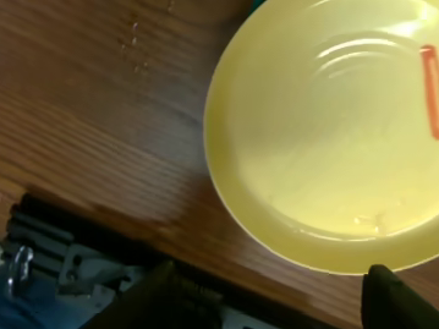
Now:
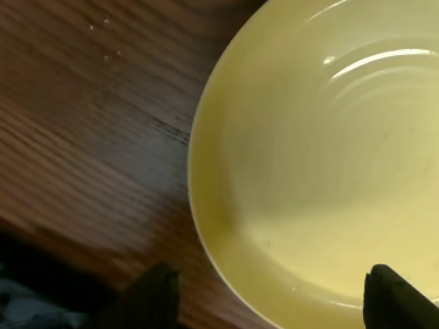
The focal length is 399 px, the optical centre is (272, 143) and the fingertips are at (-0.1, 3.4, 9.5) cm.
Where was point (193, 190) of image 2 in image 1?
[211, 159]
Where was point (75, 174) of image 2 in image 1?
[120, 160]
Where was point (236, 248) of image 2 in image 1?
[248, 202]
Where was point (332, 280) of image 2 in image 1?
[322, 219]
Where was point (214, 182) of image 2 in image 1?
[225, 152]
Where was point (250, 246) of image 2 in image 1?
[257, 199]
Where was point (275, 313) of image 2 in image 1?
[284, 249]
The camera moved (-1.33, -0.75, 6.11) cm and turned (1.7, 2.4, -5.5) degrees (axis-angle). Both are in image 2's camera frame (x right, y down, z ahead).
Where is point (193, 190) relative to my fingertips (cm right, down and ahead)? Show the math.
In image 1: (211, 159)
Lens distortion: small
Corrected for the turn = (211, 159) rotated by (-1.7, -2.4, 5.5) degrees = (192, 164)
Shift in y = 164 − 190 = -26 px
Pixels from centre = 164 − 143 = 21 px
Depth = (focal length × move down − pixels from centre × move ahead) ÷ shift = (399 × (-0.75) − 21 × 6.11) ÷ (-26) = (-299.25 − 128.31) ÷ (-26) = -427.56 ÷ (-26) = 16.4 cm
Right of the camera = (x − centre x) × depth ÷ focal length = (193 − 272) × 16.4 ÷ 399 = -3.2 cm
Down from the camera = (y − centre y) × depth ÷ focal length = (190 − 143) × 16.4 ÷ 399 = 1.9 cm
From the fingertips = (right, down, depth) − fingertips = (-3.2, 1.9, 16.4) − (-0.1, 3.4, 9.5) = (-3.1, -1.5, 6.9) cm
Between the fingers? no
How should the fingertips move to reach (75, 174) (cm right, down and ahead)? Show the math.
In image 1: (120, 160)
Lens distortion: small
Corrected for the turn = (120, 160) rotated by (-1.7, -2.4, 5.5) degrees = (99, 157)
Shift in x = 99 − 75 = 24 px
Pixels from centre = 99 − 272 = -173 px
Depth = (focal length × move right − pixels from centre × move ahead) ÷ shift = (399 × (-1.33) − (-173) × 6.11) ÷ 24 = (-530.67 − (-1057.03)) ÷ 24 = 526.36 ÷ 24 = 21.9 cm
Right of the camera = (x − centre x) × depth ÷ focal length = (75 − 272) × 21.9 ÷ 399 = -10.8 cm
Down from the camera = (y − centre y) × depth ÷ focal length = (174 − 143) × 21.9 ÷ 399 = 1.7 cm
From the fingertips = (right, down, depth) − fingertips = (-10.8, 1.7, 21.9) − (-0.1, 3.4, 9.5) = (-10.7, -1.7, 12.4) cm
Between the fingers? no
